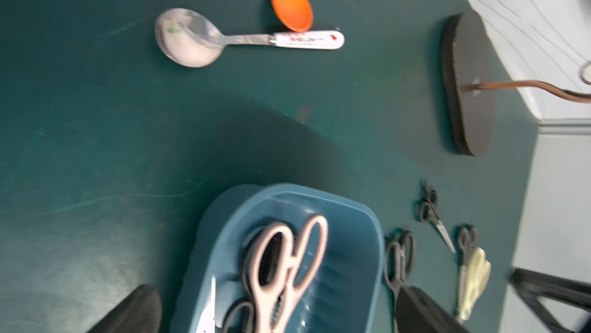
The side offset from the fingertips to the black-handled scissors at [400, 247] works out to 15.9 centimeters to the right.
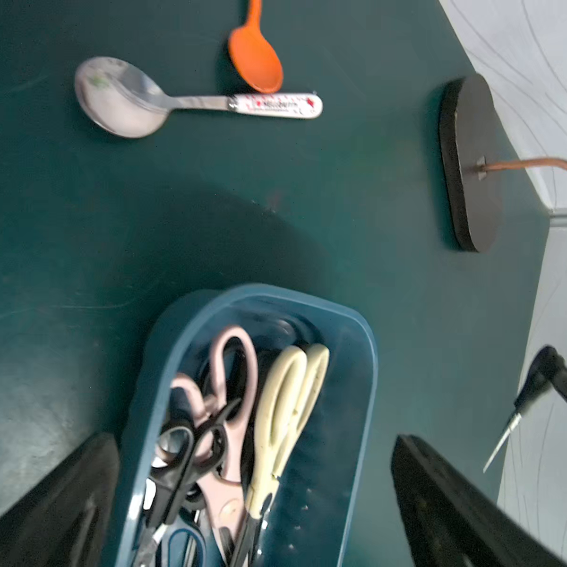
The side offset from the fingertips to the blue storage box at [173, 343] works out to 3.6 centimeters to the left.
